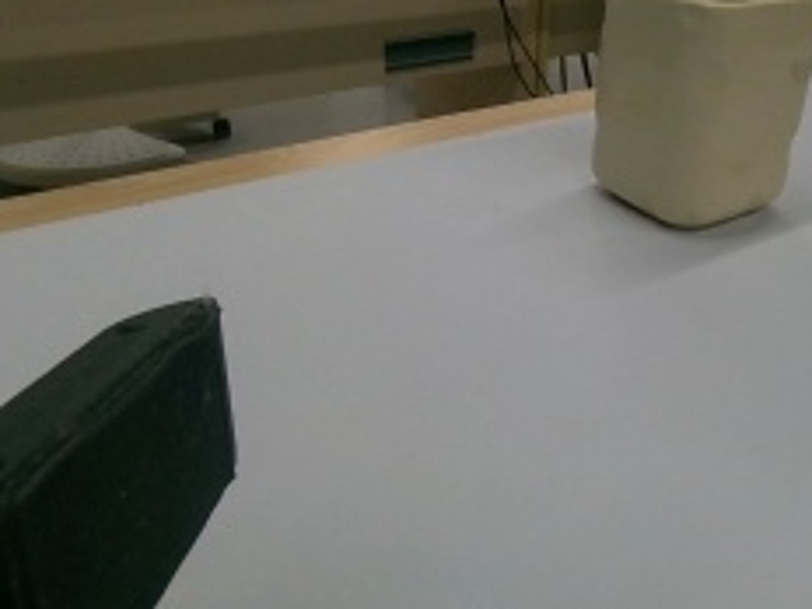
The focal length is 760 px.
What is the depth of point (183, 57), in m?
1.334
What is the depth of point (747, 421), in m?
0.251
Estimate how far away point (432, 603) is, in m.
0.189
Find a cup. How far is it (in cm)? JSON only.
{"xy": [712, 29], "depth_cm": 31.3}
